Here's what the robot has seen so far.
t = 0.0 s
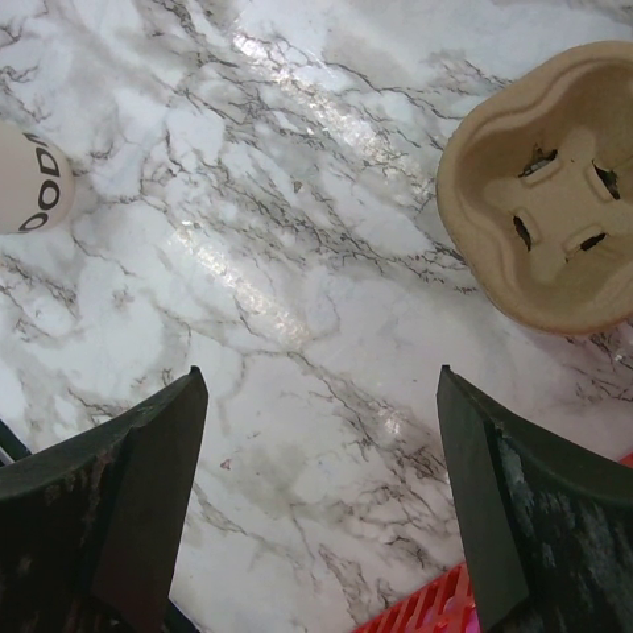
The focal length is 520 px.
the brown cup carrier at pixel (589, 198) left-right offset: Right by 124 mm
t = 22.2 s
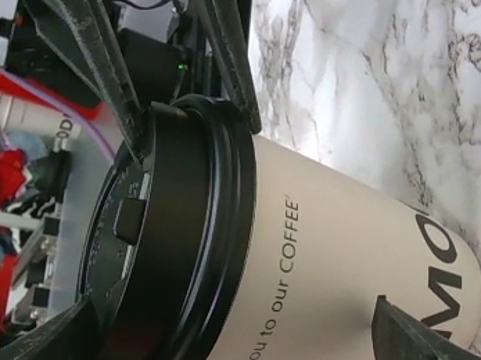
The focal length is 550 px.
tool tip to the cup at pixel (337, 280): 30 mm
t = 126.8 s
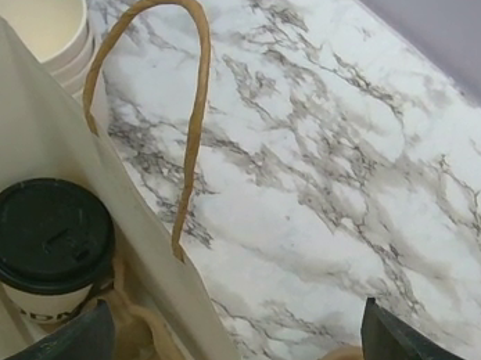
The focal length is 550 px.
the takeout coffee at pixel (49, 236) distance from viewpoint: 371 mm
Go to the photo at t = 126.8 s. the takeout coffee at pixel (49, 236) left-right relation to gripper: Left
